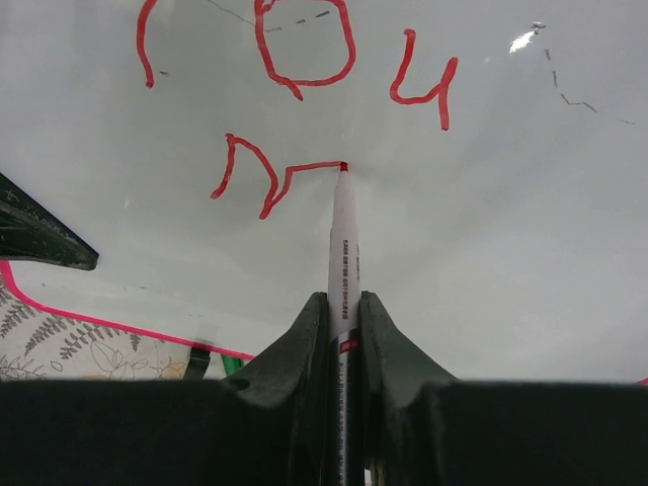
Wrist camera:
Does pixel <292, 232> sit beyond the 90 millimetres mark from the camera? Yes or no?
Yes.
Depth comparison between pixel <85, 192> and pixel <145, 128>: which is farther?
pixel <85, 192>
For this image, determine the depth of pixel <598, 135>. I need it in mm. Number only.
159
camera to pixel <297, 265> distance pls
I need it in mm. Number only.
230
Find the distance between pixel <197, 252> and the camera. I need it in mm. Number only.
229
How far does the camera sit from pixel <301, 144>, in mm? Number only.
174
Find the distance between pixel <292, 232> and pixel <301, 144>. I need it in mm. Number only.
51
